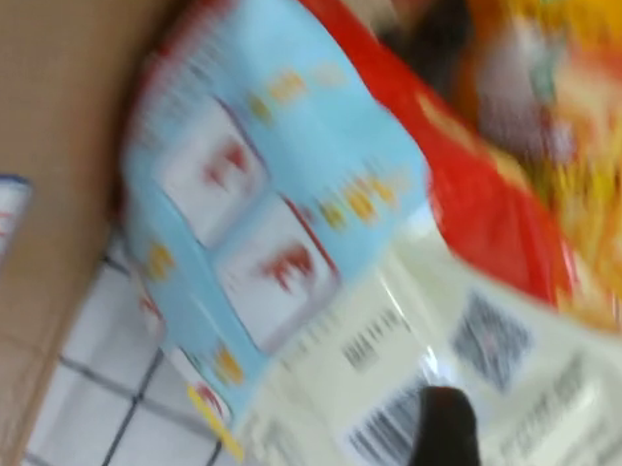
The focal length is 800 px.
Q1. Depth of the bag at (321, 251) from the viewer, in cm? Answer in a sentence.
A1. In camera coordinates, the bag at (321, 251) has a depth of 20.6 centimetres.

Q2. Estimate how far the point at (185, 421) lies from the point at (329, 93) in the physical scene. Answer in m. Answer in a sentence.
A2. Measured point to point, the point at (329, 93) and the point at (185, 421) are 0.186 metres apart.

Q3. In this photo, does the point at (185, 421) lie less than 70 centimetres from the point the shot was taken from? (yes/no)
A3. Yes.

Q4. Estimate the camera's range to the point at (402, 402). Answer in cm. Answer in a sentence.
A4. In camera coordinates, the point at (402, 402) has a depth of 20.1 centimetres.

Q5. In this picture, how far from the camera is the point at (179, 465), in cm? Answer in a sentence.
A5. The point at (179, 465) sits 34.3 centimetres from the camera.

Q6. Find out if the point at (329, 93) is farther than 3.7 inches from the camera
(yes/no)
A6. Yes.

